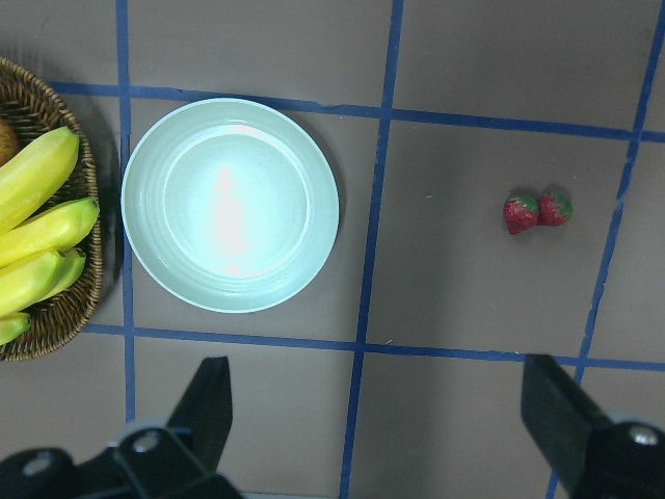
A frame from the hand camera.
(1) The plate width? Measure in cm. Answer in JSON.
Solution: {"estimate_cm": 19.6}
